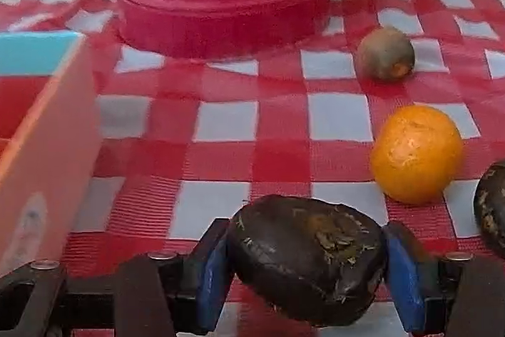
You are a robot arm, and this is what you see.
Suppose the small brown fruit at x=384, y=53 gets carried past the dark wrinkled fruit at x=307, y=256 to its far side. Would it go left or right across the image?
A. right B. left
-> B
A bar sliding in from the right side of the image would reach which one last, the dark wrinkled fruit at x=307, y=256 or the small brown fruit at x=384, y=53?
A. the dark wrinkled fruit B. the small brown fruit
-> A
